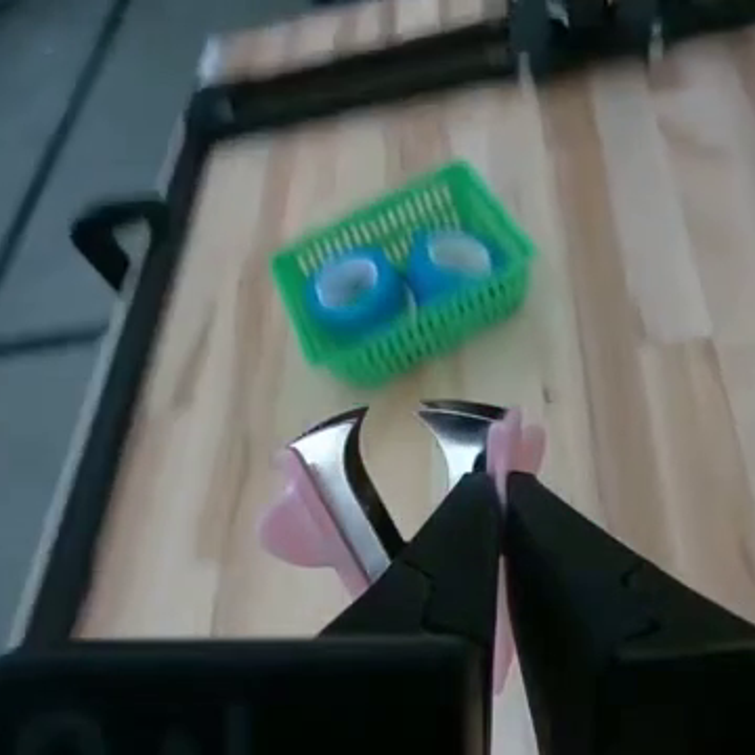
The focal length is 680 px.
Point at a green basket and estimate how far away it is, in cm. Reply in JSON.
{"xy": [443, 202], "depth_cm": 47.8}
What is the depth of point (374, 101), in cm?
61.7
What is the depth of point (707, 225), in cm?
45.4
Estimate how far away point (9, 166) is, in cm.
247.7
